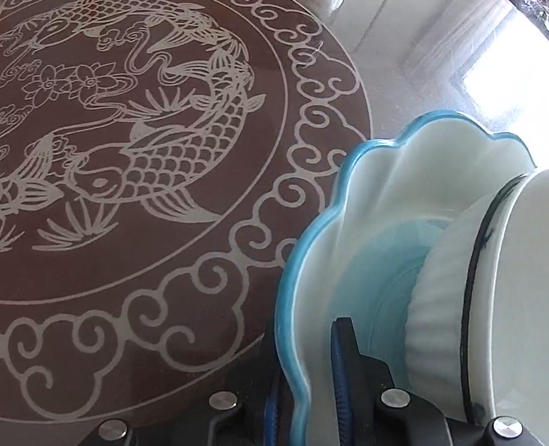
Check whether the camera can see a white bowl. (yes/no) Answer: Yes.
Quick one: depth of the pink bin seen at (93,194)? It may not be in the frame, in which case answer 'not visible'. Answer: not visible
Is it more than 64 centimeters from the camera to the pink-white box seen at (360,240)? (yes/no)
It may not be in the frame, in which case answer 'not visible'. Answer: not visible
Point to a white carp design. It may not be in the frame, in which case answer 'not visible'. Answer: (84,138)
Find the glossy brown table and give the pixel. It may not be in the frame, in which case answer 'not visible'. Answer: (392,26)
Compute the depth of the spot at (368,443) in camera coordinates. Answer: Approx. 6.5 centimeters.
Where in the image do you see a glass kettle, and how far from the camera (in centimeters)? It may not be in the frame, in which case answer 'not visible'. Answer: not visible
